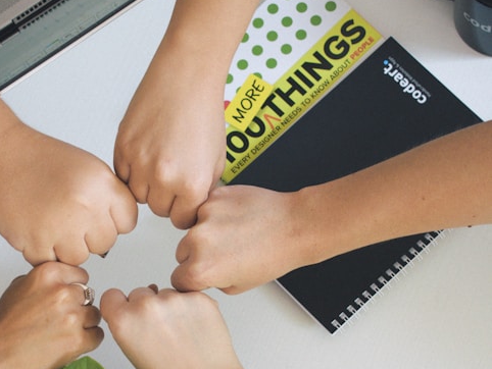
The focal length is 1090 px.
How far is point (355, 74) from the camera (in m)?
0.957
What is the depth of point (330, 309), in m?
0.924
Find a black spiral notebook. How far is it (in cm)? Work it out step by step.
Position in the image: (353, 148)
Edge pixels: (312, 315), (396, 42)
Size in the image = sqrt((396 - 312)^2 + (315 - 42)^2) = 286 px
Real size: about 24.7 cm
Depth = focal length * real size / size in the image = 1090 * 24.7 / 286 = 94.1 cm
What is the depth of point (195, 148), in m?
0.885
